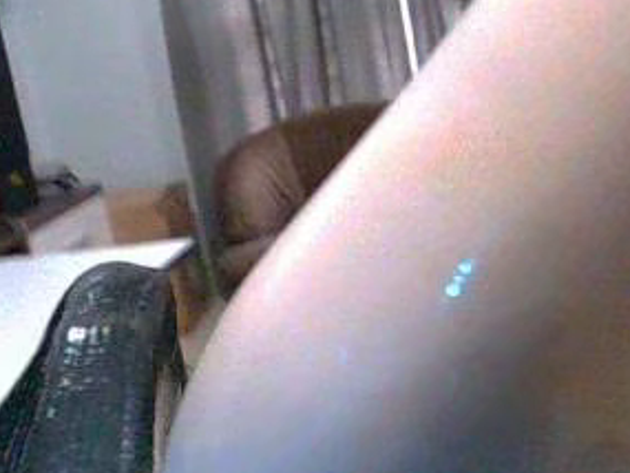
lens-to-spot at column 49, row 337 distance ... 0.09 metres
the spot at column 613, row 392 / the spot at column 485, row 432 distance ... 0.01 metres
the spot at column 485, row 432 z-depth ... 0.07 metres
